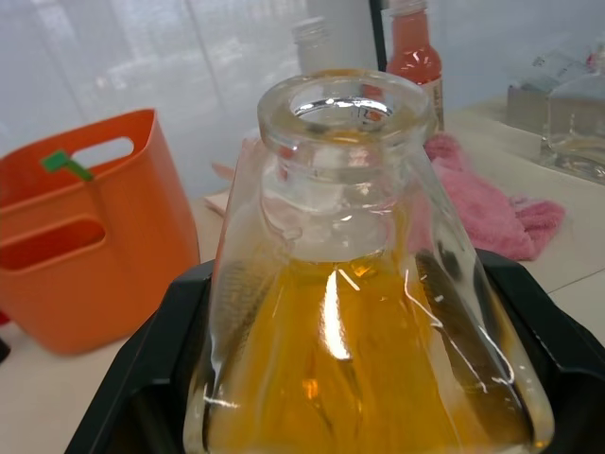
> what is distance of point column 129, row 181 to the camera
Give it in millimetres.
280 millimetres
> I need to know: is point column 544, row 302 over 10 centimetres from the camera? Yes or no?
no
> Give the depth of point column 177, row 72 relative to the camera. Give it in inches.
23.7 inches
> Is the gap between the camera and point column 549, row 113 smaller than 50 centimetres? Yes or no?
yes
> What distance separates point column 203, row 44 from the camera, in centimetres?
59.9 centimetres
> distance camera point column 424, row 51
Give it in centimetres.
41.2 centimetres
